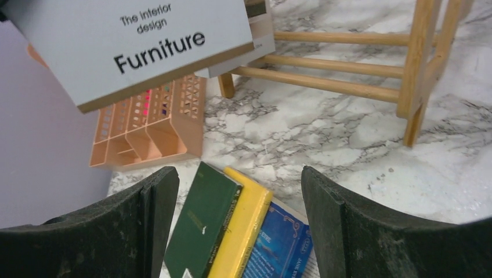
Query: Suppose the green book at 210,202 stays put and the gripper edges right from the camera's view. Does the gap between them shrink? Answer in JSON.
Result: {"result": "no"}
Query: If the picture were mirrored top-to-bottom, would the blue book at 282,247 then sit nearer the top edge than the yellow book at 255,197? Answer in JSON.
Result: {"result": "yes"}
